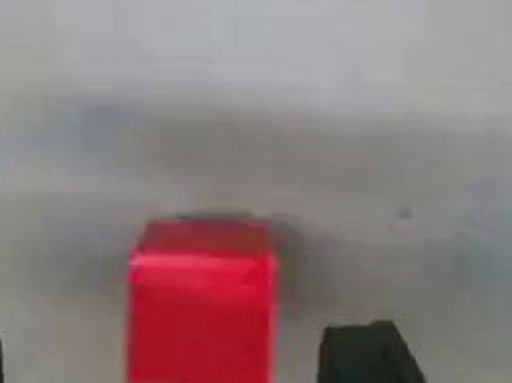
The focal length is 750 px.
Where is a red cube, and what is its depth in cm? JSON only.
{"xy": [199, 273], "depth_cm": 25.3}
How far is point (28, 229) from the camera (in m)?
0.359
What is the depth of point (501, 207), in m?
0.348
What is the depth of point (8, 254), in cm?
36.0
